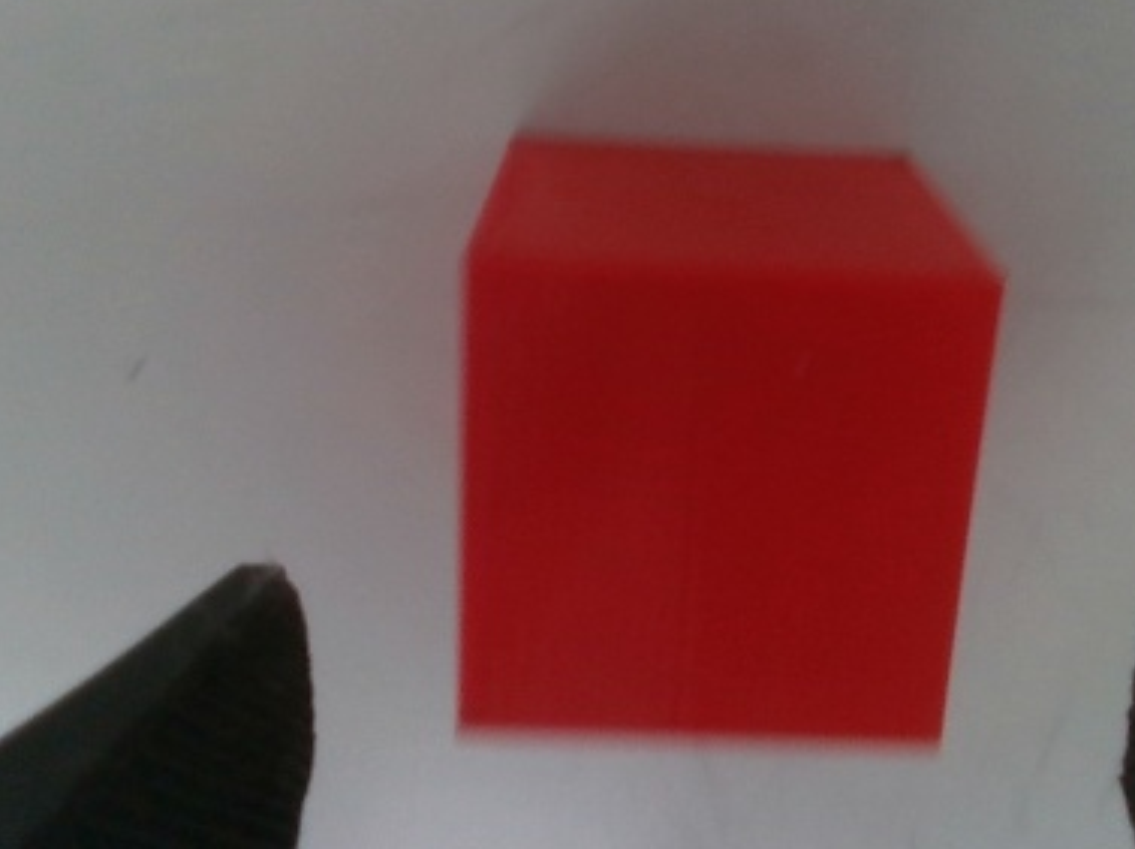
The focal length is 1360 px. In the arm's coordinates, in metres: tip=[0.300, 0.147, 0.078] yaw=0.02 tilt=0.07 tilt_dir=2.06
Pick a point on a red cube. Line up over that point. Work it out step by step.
Red cube: at (721, 474)
Spot straight below the gripper: (722, 565)
Gap right in the image ≈ -0.001 m
Gap up in the image ≈ 0.010 m
Image right, in the arm's axes = (cos(yaw), sin(yaw)) = (cos(0.02), sin(0.02)) = (1.000, 0.020)
Image up, in the arm's axes = (-sin(yaw), cos(yaw)) = (-0.020, 1.000)
Move = gap right · image right + gap up · image up = -0.001 · (1.000, 0.020) + 0.010 · (-0.020, 1.000) = (-0.001, 0.010) m
Target = tip + move = (0.300, 0.147) + (-0.001, 0.010) = (0.299, 0.157) m
Distance to move = √((-0.001)² + 0.010²) = 0.010 m
Lined up already (within 0.02 m)? 0.010 < 0.02, so yes
